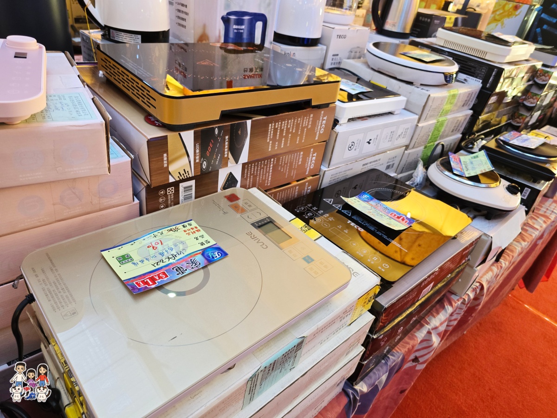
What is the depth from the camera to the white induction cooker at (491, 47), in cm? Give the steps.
Edges: (435, 34), (533, 51)
Real size across the line of sight ≈ 35.0 cm
Size in pixels = √((533 - 435)² + (51 - 34)²) = 99 px
Focal length ≈ 370 px
Distance from the camera = focal length × real size / size in pixels = 370 × 35.0 / 99 = 130.8 cm
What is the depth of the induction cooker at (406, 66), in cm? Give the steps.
Edges: (366, 51), (455, 76)
Real size across the line of sight ≈ 31.2 cm
Size in pixels = √((455 - 366)² + (76 - 51)²) = 92 px
Distance from the camera = focal length × real size / size in pixels = 370 × 31.2 / 92 = 125.5 cm
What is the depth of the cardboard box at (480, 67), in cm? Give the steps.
Edges: (409, 44), (537, 71)
Real size across the line of sight ≈ 48.0 cm
Size in pixels = √((537 - 409)² + (71 - 44)²) = 131 px
Distance from the camera = focal length × real size / size in pixels = 370 × 48.0 / 131 = 135.6 cm
